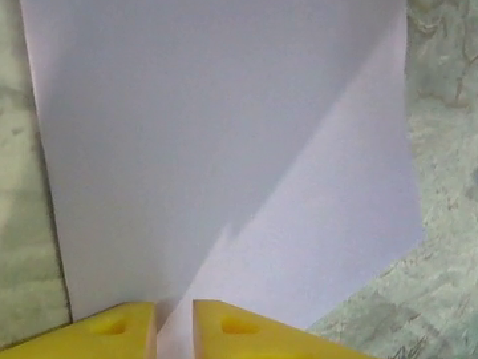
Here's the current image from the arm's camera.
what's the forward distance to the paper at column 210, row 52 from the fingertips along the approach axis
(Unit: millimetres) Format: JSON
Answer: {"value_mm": 14}
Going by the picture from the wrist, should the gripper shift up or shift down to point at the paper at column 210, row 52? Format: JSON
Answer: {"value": "up"}
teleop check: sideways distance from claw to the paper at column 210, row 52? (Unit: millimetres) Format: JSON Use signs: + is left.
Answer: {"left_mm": -6}
